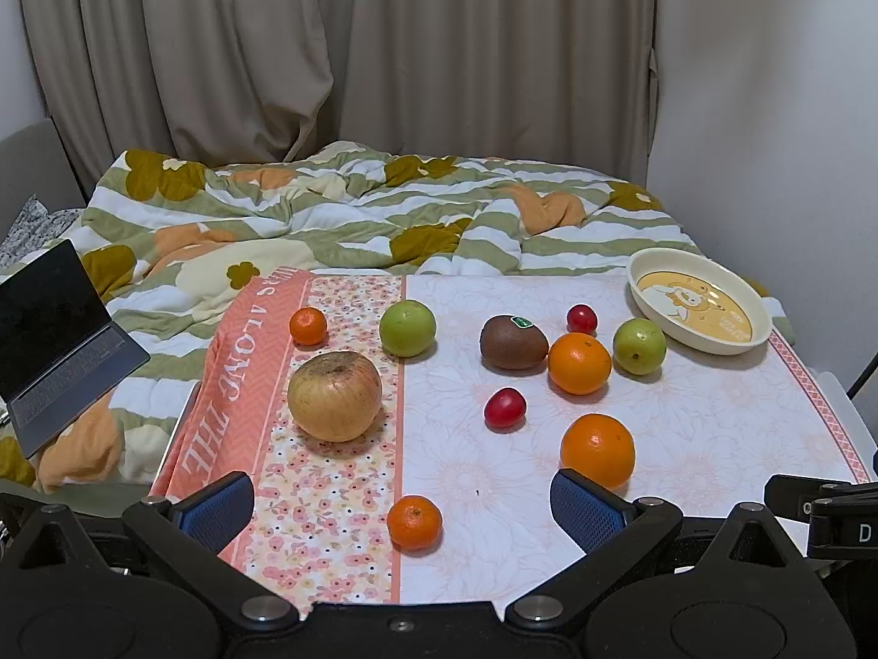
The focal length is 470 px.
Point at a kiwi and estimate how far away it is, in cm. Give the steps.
Pixel: (511, 342)
Edges: (480, 342), (547, 342)
Size in pixels = 547 - 480 = 67 px
Physical size ≈ 6.1 cm
Depth = focal length · physical size / size in pixels = 470 · 6.1 / 67 = 42.8 cm
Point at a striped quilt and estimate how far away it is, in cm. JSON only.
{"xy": [170, 238], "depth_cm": 92.8}
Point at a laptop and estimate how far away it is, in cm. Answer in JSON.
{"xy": [42, 336], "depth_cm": 70.0}
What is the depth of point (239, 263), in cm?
85.4
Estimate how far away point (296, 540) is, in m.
0.30
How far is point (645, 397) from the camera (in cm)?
38.5
